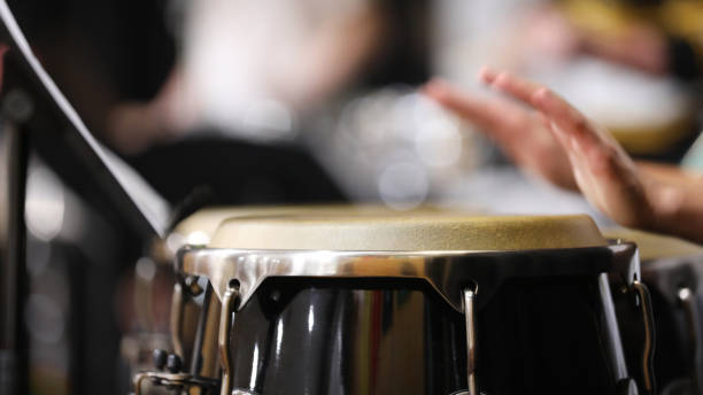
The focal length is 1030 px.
* **measured depth of the drum head seen at x=406, y=232:** 71 centimeters
* **point x=477, y=333 z-depth:** 69 centimeters
* **depth at point x=507, y=288:** 70 centimeters
* **estimated depth of point x=628, y=254:** 74 centimeters
* **range point x=507, y=288 to the drum head seen at x=406, y=232:** 8 centimeters
* **point x=688, y=198 camera distance:** 80 centimeters
